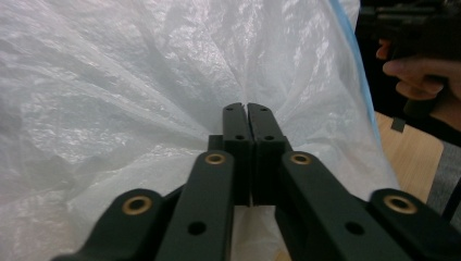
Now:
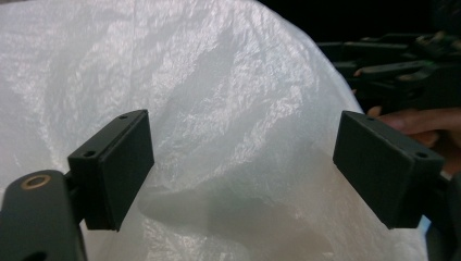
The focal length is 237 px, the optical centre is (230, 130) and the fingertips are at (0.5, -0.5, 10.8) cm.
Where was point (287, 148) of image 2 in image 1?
[334, 123]
